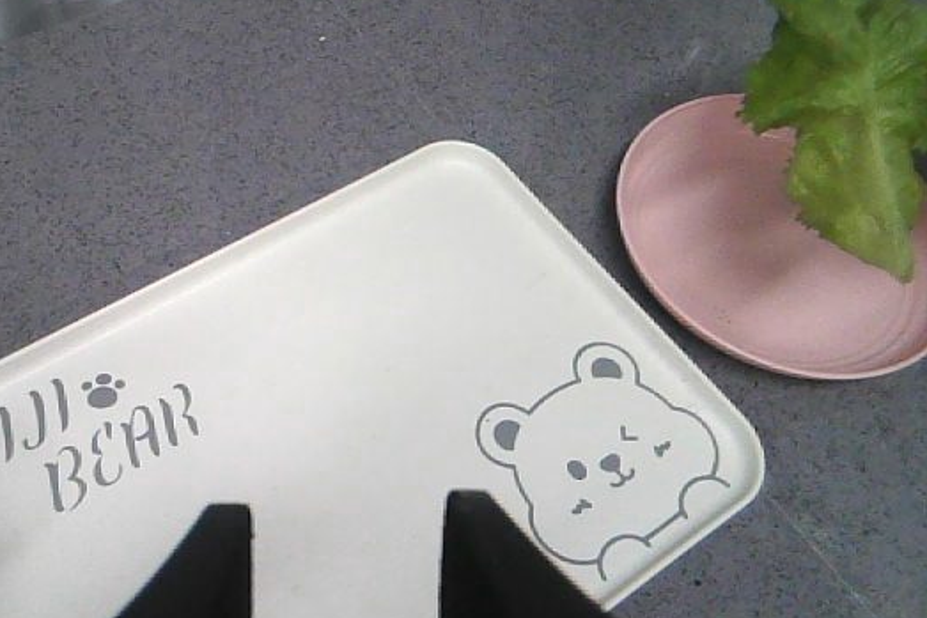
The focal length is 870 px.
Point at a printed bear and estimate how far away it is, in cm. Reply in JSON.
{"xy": [603, 455], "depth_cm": 44.1}
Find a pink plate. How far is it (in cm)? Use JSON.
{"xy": [745, 275], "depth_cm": 49.9}
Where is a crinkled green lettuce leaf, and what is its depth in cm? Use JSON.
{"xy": [841, 78], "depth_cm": 40.8}
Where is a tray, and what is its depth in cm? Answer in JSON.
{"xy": [410, 340], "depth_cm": 46.5}
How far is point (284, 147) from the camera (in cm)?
52.8
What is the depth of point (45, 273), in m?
0.475
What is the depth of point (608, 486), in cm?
43.4
